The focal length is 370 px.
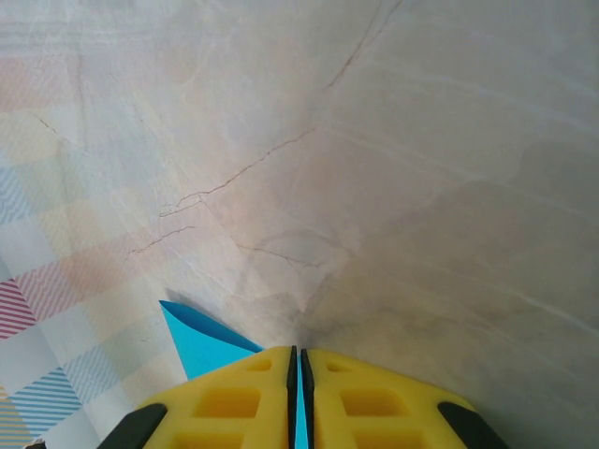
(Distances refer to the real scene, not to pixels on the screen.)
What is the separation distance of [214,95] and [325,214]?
0.035m

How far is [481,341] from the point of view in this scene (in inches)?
2.29

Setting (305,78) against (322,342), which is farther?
(322,342)

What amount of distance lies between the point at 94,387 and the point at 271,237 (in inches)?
17.18

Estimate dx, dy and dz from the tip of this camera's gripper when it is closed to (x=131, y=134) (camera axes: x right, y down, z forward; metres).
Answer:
(-0.051, -0.063, 0.018)

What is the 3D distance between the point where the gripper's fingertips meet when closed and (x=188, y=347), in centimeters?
6.2

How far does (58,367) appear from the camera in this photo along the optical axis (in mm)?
623

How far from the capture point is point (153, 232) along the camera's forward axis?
0.128 metres

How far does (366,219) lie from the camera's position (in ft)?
0.210

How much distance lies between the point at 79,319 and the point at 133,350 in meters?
0.123

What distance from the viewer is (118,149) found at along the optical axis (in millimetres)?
122

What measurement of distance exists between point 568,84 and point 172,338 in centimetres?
15.9

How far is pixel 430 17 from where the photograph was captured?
4.5 centimetres

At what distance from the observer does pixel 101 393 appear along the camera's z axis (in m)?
0.388

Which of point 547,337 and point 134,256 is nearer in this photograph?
point 547,337

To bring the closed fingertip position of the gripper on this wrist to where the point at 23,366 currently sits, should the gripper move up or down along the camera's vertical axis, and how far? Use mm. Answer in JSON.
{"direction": "down", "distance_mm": 193}

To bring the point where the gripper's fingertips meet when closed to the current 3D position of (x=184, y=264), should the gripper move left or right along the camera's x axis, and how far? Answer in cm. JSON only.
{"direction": "left", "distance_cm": 3.8}

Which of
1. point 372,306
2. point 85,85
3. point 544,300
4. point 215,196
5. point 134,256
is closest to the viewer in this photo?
point 544,300

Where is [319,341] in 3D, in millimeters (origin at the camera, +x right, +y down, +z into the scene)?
(6, 28, 87)

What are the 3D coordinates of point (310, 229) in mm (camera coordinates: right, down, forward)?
(3, 1, 75)

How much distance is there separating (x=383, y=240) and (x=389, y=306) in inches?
0.53

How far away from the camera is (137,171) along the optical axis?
118mm

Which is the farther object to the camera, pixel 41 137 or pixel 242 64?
pixel 41 137

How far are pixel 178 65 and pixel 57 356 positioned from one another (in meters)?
0.644

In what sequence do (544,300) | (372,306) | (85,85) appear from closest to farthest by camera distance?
(544,300) → (372,306) → (85,85)

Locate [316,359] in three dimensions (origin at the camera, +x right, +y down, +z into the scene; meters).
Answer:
(0.005, 0.029, 0.079)

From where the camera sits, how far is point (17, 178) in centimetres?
25.1
